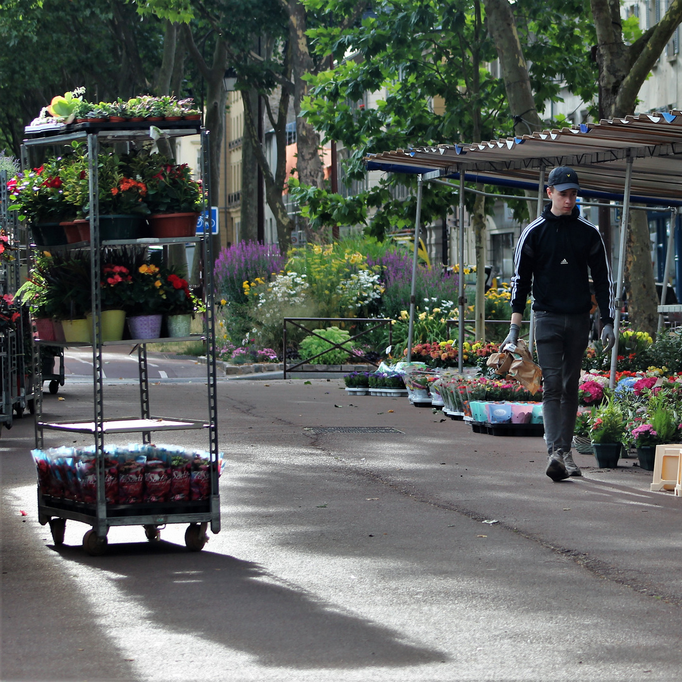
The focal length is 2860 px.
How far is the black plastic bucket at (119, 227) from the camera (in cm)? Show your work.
Endpoints: (99, 223), (144, 221)
Physical size ≈ 23.1 cm
Size in the image = √((144 - 99)² + (223 - 221)²) = 45 px
Depth = focal length · physical size / size in the image = 2860 · 23.1 / 45 = 1468.1 cm
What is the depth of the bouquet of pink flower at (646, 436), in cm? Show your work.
Endpoints: (631, 435), (657, 435)
Physical size ≈ 19.0 cm
Size in the image = 657 - 631 = 26 px
Depth = focal length · physical size / size in the image = 2860 · 19.0 / 26 = 2090.0 cm
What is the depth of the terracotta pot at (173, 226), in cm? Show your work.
Endpoints: (149, 225), (196, 223)
Physical size ≈ 24.3 cm
Size in the image = √((196 - 149)² + (225 - 223)²) = 47 px
Depth = focal length · physical size / size in the image = 2860 · 24.3 / 47 = 1478.7 cm
